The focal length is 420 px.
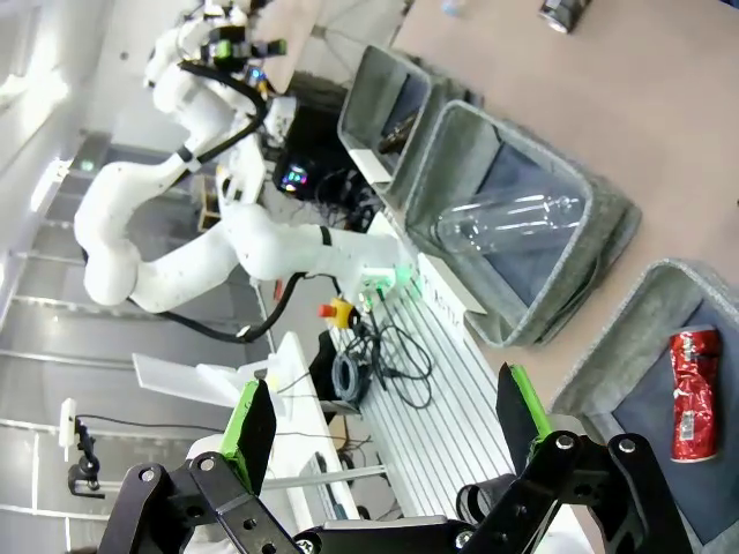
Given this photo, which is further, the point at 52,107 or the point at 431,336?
the point at 52,107

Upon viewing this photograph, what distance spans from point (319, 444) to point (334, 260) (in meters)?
0.476

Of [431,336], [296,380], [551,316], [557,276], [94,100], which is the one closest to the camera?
[557,276]

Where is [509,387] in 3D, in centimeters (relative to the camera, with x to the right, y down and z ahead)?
(4.5, 3.3, 12.8)

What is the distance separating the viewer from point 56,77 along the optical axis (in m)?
3.331

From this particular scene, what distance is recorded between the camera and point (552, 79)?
522 millimetres

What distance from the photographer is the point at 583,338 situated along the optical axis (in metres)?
0.459

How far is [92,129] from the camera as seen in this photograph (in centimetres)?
476.2

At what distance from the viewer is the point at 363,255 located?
0.992 m

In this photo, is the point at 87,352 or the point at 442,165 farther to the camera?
the point at 87,352

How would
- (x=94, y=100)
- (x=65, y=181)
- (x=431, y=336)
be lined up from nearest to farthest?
(x=431, y=336)
(x=65, y=181)
(x=94, y=100)

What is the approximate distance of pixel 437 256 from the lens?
0.615 m

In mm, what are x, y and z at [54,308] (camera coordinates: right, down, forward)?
(-2899, 223, 3114)

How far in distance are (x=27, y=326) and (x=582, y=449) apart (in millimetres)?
4095

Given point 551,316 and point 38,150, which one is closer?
point 551,316

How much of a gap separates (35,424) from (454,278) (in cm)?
341.3

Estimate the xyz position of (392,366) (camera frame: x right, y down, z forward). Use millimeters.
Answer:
(53, 198, 1007)

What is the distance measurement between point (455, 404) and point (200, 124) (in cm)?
73.0

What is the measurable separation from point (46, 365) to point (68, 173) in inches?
104.39

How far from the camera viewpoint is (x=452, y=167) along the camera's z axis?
24.32 inches

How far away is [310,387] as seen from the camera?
1.114 meters

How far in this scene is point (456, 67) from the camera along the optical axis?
710 mm

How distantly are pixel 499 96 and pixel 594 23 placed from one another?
0.662 ft
